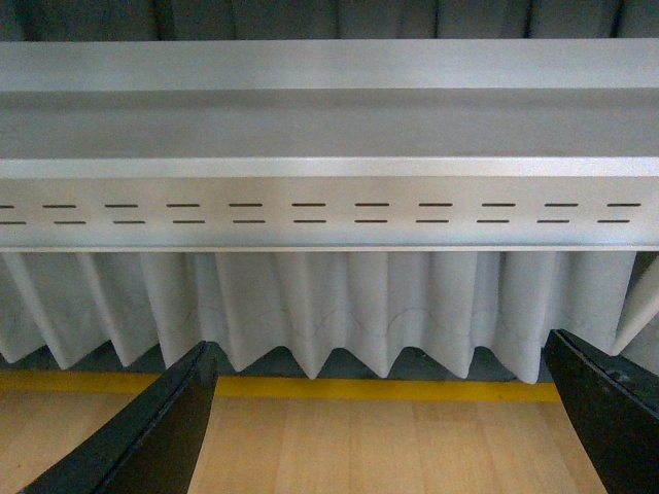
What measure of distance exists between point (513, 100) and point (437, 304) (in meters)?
0.381

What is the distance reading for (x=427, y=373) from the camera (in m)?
0.802

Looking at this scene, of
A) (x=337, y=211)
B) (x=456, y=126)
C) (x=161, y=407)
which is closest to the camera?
(x=161, y=407)

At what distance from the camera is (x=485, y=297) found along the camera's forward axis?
774mm

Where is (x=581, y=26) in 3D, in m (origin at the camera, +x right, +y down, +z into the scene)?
(0.322, -0.290, 0.521)

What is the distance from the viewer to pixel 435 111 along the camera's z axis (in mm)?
490

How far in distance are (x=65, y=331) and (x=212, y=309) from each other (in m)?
0.257

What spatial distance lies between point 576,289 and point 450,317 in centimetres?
22.7

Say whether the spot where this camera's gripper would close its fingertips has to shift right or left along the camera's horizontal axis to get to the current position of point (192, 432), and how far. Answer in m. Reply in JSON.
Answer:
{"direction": "left", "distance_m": 0.037}

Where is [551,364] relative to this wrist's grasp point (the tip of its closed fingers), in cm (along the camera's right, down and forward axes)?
(4.6, 0.5, -0.1)

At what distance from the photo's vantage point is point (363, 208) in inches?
24.18

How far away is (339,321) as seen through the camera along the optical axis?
0.748 m

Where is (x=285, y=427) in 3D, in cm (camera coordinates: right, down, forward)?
(-8.0, 31.7, 73.7)

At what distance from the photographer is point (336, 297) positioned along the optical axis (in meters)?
0.782

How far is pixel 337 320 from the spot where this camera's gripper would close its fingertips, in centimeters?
65.9

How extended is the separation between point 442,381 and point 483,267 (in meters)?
0.234

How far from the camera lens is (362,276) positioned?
0.747m

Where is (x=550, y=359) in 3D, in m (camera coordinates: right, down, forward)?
(0.054, 0.027, 0.100)

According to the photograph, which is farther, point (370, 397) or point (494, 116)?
point (370, 397)

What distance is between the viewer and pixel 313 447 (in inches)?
28.00

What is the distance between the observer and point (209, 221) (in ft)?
2.102

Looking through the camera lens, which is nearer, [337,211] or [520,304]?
[337,211]

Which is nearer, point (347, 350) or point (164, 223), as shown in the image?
point (164, 223)

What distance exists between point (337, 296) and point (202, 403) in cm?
69.5

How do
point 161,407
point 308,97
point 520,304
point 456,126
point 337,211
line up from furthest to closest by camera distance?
point 520,304 > point 337,211 > point 308,97 > point 456,126 > point 161,407

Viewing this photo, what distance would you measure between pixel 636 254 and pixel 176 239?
2.527 feet

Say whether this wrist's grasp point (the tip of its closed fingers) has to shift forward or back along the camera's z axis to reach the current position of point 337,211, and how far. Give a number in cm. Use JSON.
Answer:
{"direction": "forward", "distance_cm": 51.9}
